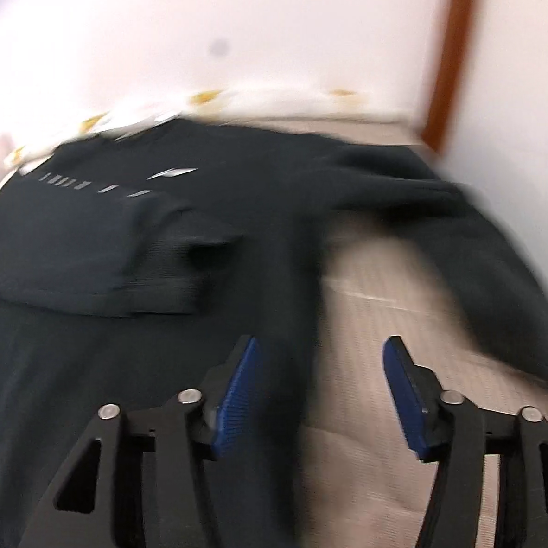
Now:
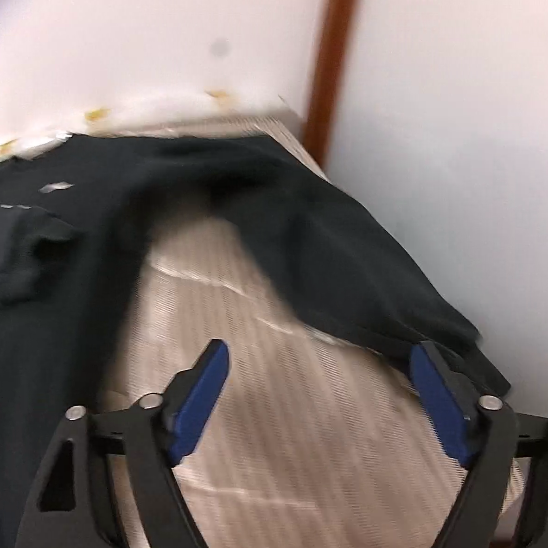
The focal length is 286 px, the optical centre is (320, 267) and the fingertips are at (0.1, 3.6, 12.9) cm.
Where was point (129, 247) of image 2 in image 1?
[310, 262]
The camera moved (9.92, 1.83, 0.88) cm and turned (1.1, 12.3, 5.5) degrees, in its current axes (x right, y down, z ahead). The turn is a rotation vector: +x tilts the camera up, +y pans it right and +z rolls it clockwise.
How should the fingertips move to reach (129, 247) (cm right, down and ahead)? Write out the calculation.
Same point in image 1: (310, 262)
Lens distortion: too large to triangulate
Depth by eye ≈ 18.9 cm
Right of the camera ≈ -15.1 cm
Down from the camera ≈ -1.6 cm
Offset = (right, down, depth) - fingertips = (-15.1, -1.6, 18.9) - (0.1, 3.6, 12.9) = (-15.2, -5.2, 6.0) cm
Would the fingertips close on that exact spot? no
